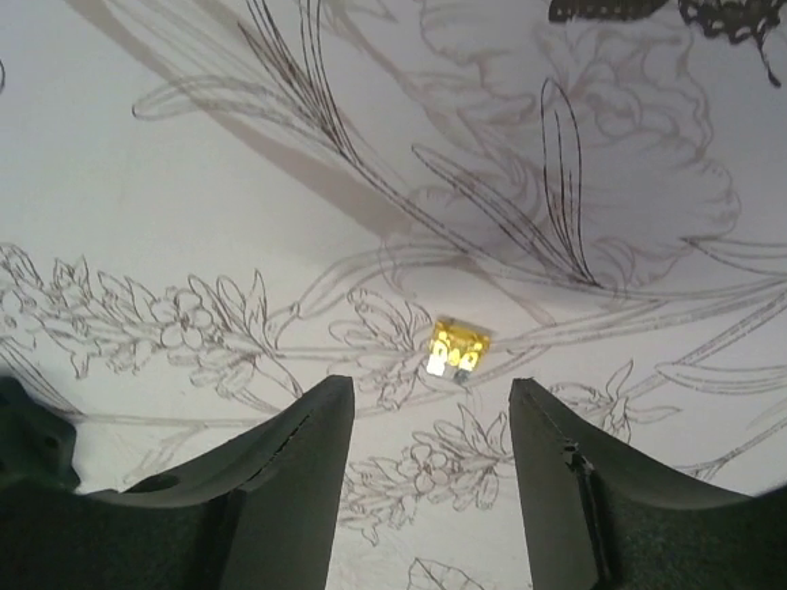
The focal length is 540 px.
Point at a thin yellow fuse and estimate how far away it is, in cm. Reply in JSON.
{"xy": [457, 345], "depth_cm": 18.1}
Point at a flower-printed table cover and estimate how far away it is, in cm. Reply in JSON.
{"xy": [254, 189], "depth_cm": 16.2}
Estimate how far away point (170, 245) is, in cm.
17.0
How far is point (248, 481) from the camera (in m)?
0.07
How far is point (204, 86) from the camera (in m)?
0.15
